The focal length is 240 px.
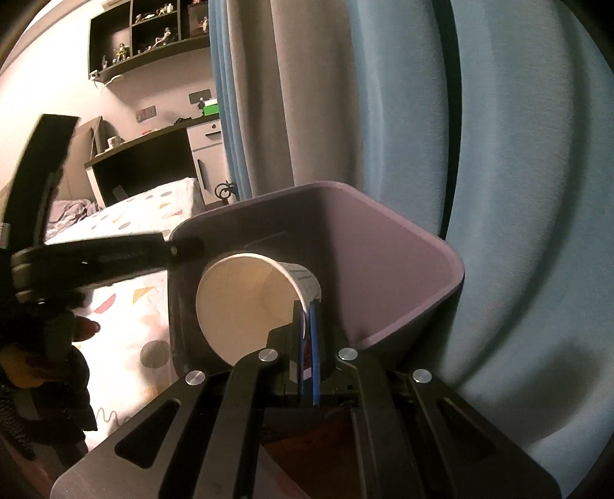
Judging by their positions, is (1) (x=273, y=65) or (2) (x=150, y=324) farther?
(1) (x=273, y=65)

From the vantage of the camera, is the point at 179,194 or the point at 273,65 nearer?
the point at 273,65

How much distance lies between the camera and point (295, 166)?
357 mm

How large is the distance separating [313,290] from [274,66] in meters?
0.368

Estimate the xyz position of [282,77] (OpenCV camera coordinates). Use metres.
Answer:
(-0.034, -0.250, 0.273)

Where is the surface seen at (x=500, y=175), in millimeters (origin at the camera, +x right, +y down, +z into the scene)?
(116, -45, 100)

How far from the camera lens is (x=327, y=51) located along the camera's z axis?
222 millimetres

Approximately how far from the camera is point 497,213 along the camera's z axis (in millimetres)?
111

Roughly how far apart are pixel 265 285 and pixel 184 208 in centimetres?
32.7

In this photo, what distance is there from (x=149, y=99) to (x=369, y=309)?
2.003 m

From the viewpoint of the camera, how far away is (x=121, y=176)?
1220mm

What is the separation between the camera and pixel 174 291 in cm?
17.0

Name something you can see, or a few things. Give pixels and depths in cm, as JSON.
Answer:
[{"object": "checked cup", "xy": [245, 303], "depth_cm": 15.6}]

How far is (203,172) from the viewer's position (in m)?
1.259

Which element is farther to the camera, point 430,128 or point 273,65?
point 273,65

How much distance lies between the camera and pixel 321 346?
8.6cm

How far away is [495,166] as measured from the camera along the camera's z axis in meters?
0.102

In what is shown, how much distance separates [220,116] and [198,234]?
1.101 meters
